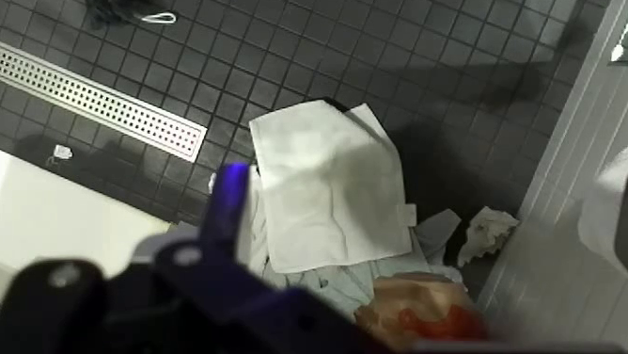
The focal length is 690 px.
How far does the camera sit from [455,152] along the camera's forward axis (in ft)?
4.350

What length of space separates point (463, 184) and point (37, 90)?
87.0 cm

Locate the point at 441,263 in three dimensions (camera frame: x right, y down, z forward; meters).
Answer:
(0.241, 0.161, 1.323)

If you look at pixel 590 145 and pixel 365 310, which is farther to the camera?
pixel 365 310

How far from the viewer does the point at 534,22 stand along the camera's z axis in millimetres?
1275

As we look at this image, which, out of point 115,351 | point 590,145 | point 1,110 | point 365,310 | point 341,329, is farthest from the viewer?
point 1,110

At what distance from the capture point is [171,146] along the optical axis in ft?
4.495

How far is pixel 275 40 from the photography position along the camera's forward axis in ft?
4.307

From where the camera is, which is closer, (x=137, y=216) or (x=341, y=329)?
(x=341, y=329)

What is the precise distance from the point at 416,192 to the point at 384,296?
26.6cm

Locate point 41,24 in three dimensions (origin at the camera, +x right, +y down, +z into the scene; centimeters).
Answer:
(-54.4, -30.4, 135.8)

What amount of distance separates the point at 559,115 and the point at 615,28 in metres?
0.188

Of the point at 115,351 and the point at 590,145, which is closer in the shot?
the point at 115,351

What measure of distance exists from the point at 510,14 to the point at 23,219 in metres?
1.060

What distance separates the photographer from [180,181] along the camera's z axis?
1380 mm

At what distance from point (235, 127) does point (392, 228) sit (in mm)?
360

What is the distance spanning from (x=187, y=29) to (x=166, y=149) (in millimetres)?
240

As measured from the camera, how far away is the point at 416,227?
52.21 inches

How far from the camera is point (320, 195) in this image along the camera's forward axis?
4.256ft

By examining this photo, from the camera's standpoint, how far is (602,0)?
1257 mm

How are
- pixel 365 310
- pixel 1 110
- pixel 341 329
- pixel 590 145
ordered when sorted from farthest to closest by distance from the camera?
pixel 1 110 > pixel 365 310 > pixel 590 145 > pixel 341 329

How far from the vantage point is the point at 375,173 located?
4.289 feet

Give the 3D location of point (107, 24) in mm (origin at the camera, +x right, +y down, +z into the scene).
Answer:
(-407, -302, 1342)
